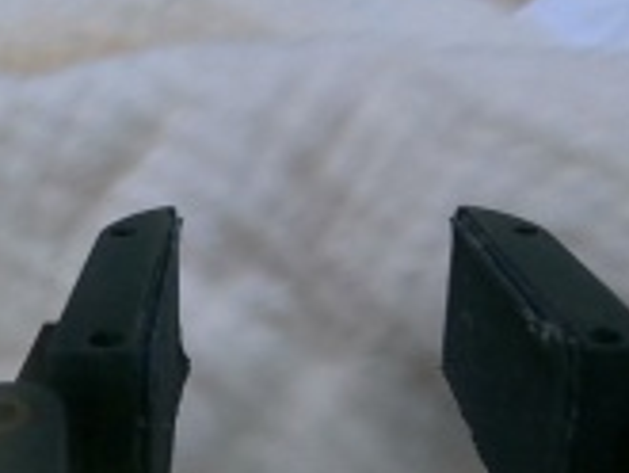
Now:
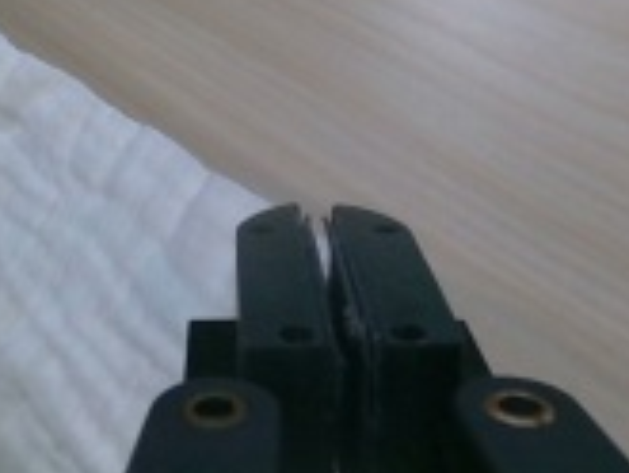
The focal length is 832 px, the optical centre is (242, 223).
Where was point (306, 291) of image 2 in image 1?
on the gripper
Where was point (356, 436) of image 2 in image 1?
on the gripper
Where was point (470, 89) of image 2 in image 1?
out of view
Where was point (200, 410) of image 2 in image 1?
on the gripper
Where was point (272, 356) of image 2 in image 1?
on the gripper
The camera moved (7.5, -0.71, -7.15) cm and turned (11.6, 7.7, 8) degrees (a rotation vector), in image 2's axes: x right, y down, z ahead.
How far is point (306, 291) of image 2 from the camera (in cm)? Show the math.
Match in image 1: it moves with the camera, so can't triangulate
Estimated depth ~ 8.6 cm
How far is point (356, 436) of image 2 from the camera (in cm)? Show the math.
Match in image 1: it moves with the camera, so can't triangulate
Estimated depth ~ 8.1 cm
